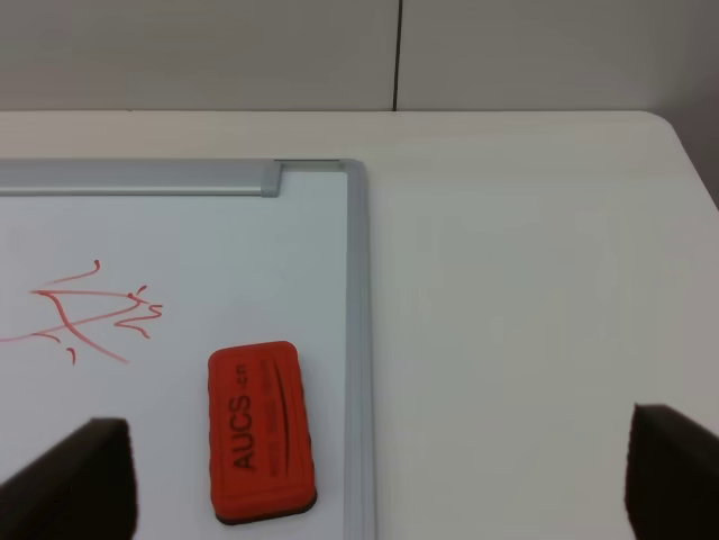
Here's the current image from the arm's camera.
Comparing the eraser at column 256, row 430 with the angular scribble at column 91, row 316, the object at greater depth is the angular scribble.
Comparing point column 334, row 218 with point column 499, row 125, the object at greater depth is point column 499, row 125.
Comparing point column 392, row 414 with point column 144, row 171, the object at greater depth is point column 144, row 171.
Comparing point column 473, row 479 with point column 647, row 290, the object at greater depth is point column 647, row 290.
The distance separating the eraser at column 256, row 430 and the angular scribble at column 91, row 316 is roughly 16 cm.
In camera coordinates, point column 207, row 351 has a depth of 45 cm.
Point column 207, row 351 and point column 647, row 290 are 31 cm apart.
